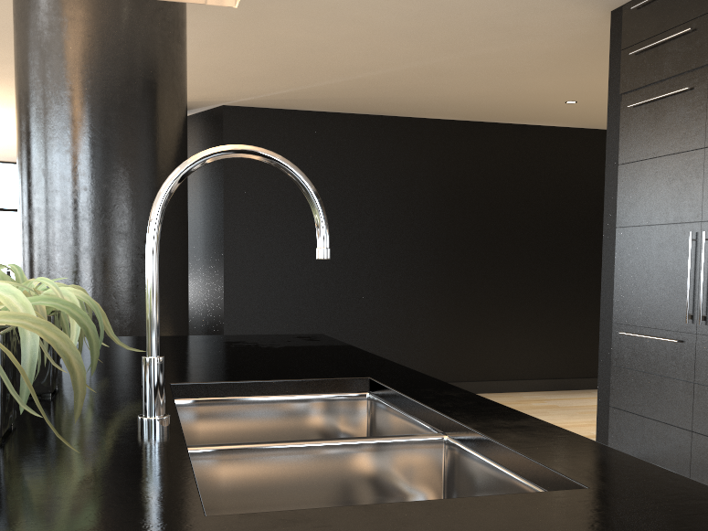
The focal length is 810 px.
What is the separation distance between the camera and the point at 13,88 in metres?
6.91

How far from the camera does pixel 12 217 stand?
12.1m

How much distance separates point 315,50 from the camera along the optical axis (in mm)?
5566

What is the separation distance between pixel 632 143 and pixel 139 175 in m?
2.55

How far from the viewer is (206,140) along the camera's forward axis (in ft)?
25.4

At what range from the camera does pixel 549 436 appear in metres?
1.15

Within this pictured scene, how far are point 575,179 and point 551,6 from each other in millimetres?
4070

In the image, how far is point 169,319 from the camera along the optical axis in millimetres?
3821

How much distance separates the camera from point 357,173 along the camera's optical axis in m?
7.81

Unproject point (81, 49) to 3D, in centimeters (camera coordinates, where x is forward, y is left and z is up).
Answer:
(350, 114, 90)

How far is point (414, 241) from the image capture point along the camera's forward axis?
797 centimetres

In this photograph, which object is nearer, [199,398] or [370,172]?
[199,398]

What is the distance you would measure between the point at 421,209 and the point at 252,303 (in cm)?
190

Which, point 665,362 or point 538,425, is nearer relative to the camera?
point 538,425

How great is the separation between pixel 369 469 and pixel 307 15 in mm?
3948

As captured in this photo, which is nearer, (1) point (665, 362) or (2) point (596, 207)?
(1) point (665, 362)

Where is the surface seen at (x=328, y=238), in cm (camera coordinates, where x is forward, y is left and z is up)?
(125, 4, 4)

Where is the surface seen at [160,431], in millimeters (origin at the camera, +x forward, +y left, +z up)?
(1156, 280, -241)

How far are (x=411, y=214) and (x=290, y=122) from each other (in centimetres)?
145

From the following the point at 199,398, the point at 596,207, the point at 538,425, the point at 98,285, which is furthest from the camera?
the point at 596,207

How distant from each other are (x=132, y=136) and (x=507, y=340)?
5.43 metres

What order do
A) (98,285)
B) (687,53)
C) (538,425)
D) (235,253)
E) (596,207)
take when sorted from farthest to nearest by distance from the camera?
(596,207), (235,253), (687,53), (98,285), (538,425)

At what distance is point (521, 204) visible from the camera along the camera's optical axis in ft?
27.1
